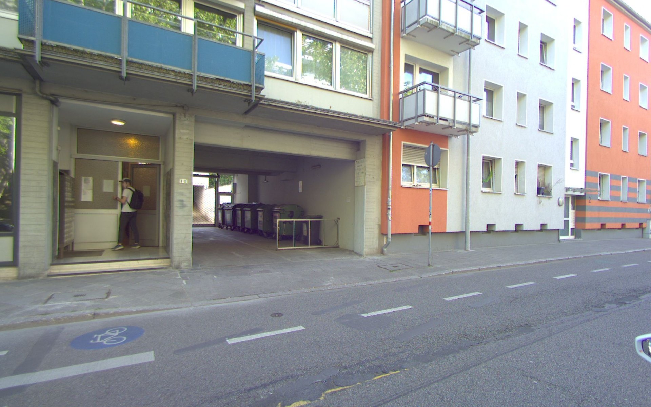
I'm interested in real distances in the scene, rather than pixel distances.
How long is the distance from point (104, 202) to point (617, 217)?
2442cm

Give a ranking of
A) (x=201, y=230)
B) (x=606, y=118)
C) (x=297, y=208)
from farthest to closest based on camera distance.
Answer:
1. (x=606, y=118)
2. (x=201, y=230)
3. (x=297, y=208)

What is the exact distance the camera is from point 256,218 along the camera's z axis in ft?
51.8

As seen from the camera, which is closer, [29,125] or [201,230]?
[29,125]

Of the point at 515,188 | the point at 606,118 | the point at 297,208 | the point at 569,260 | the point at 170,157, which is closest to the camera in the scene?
the point at 170,157

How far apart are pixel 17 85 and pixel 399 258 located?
9138mm

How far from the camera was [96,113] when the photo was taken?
767 centimetres

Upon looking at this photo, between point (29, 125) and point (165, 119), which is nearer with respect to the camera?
point (29, 125)

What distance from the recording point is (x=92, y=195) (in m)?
8.70

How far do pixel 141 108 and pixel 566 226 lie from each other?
1897cm

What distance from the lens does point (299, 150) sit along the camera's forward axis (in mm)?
9551

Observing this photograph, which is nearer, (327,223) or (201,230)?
(327,223)

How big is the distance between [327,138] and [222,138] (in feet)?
10.2

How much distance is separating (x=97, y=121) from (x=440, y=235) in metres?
10.8

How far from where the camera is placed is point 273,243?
1127cm

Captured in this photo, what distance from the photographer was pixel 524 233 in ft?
47.5

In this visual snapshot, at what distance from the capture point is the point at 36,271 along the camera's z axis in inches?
246

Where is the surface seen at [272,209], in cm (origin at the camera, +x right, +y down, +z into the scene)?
(-229, 15, 1380)

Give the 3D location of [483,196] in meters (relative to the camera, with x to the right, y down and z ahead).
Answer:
(5.93, -0.34, 12.76)

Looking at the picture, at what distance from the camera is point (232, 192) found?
2147 centimetres

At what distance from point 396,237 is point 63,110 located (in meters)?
9.29

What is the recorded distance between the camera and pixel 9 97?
6.09 metres

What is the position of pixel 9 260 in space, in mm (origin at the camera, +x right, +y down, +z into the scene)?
(-5846, 958, 6125)
